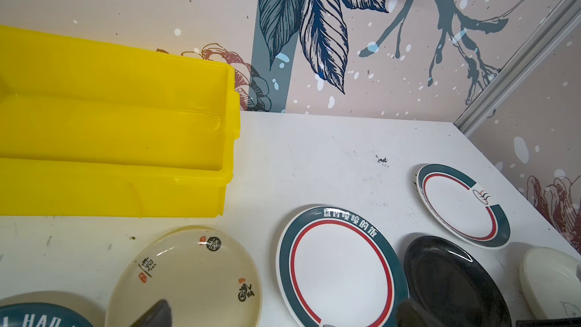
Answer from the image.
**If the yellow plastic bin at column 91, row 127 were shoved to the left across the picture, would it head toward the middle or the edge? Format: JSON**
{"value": "the edge"}

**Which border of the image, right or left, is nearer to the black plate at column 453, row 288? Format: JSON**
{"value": "right"}

